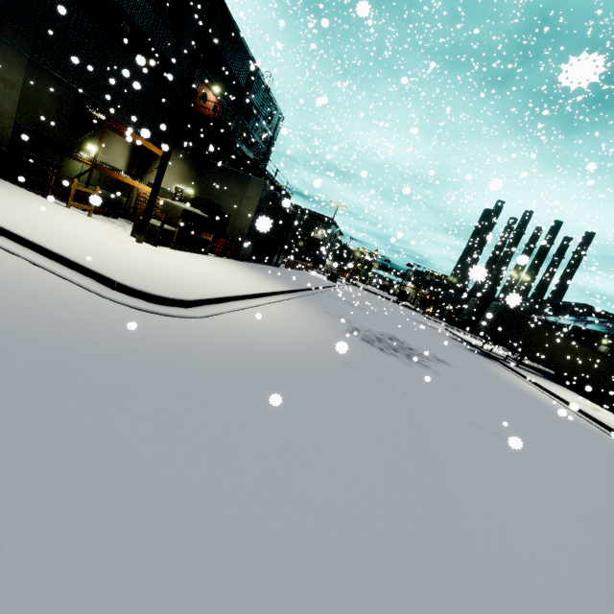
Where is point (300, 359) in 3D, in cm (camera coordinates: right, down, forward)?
(-13, 112, 657)

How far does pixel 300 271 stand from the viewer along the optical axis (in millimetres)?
33531

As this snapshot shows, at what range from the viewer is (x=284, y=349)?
6754mm

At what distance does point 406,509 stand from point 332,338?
21.7 ft

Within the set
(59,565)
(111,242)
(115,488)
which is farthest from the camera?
(111,242)

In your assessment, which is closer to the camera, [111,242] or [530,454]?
[530,454]

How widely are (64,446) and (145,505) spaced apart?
82 centimetres

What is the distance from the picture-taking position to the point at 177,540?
6.73 ft

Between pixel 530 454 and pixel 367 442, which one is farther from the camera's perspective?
pixel 530 454

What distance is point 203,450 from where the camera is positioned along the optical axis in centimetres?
293

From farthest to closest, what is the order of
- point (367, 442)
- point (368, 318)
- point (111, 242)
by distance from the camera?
point (368, 318) > point (111, 242) > point (367, 442)

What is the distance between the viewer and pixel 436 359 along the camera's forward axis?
14.2m

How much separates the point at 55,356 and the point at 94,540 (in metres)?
2.33

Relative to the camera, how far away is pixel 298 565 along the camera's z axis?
7.25 ft

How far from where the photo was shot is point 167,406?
333 centimetres

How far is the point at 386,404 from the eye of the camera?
603 centimetres

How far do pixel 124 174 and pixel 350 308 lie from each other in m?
15.5

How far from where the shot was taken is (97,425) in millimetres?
2709

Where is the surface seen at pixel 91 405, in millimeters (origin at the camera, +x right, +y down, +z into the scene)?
(-2047, 935, 2918)

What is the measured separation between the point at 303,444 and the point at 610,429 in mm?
16726

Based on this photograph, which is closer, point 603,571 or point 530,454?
point 603,571

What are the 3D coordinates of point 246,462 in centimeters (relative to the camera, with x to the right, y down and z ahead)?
(-59, 152, 299)

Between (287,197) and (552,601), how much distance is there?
38.7 m
